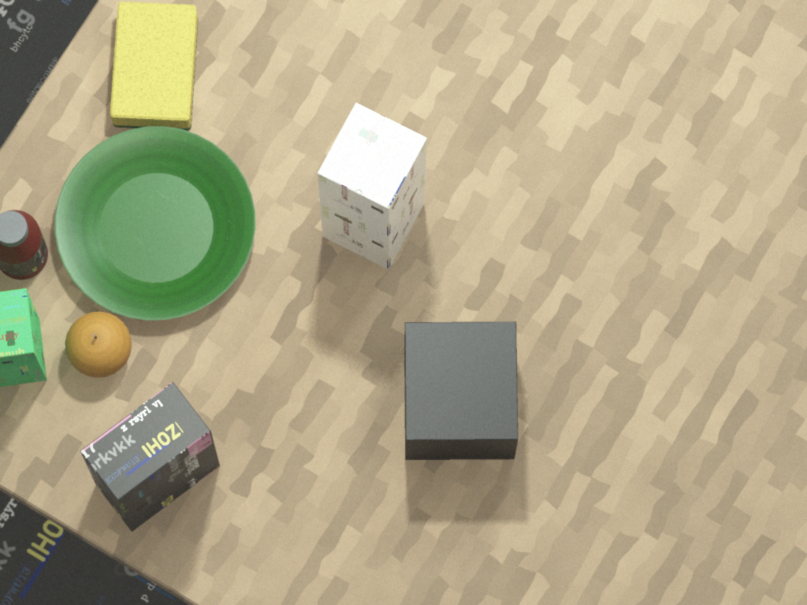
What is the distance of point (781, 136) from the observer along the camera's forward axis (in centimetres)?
308.6

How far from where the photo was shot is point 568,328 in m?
3.04

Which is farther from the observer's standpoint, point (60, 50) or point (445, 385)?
point (60, 50)

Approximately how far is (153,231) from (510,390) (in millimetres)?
377

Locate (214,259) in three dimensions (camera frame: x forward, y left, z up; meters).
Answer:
(3.047, 0.174, 0.040)

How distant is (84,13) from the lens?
13.374 ft

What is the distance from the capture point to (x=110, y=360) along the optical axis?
9.792 ft

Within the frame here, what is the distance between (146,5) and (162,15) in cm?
1.8

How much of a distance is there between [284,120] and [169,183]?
123mm

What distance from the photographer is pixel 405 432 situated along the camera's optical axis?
2.93 meters

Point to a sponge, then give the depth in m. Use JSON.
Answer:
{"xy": [154, 65], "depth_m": 3.063}

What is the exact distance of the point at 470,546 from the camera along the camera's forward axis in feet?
9.82

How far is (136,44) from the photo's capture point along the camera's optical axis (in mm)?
3068

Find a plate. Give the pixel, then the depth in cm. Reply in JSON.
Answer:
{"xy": [154, 223], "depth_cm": 305.9}

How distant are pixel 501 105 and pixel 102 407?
0.47 metres

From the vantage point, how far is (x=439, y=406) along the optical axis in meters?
2.93

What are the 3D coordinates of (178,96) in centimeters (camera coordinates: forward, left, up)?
(305.6, 20.8, 19.0)

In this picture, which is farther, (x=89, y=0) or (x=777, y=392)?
(x=89, y=0)
